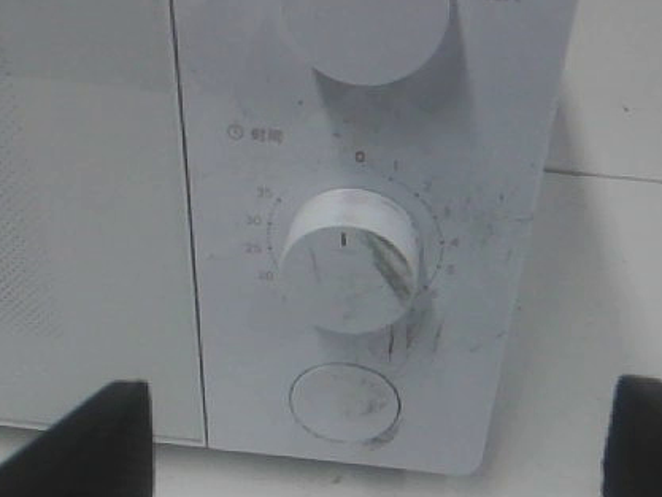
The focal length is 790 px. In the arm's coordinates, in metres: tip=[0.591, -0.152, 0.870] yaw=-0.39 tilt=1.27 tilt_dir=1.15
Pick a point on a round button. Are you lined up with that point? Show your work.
Round button: pixel (345, 404)
Spot straight below the gripper: below the image
Offset right in the image ≈ 0.002 m
Offset up in the image ≈ 0.092 m
Image right, in the arm's axes = (cos(yaw), sin(yaw)) = (cos(-0.39), sin(-0.39)) = (0.925, -0.380)
Image up, in the arm's axes = (-sin(yaw), cos(yaw)) = (0.380, 0.925)
Move = offset right × image right + offset up × image up = 0.002 × (0.925, -0.380) + 0.092 × (0.380, 0.925) = (0.037, 0.084) m
New position = tip + move = (0.591, -0.152) + (0.037, 0.084) = (0.628, -0.068) m
Length of the move = √(0.037² + 0.084²) = 0.092 m
Lined up (within 0.02 m)? 0.092 ≥ 0.02, so no
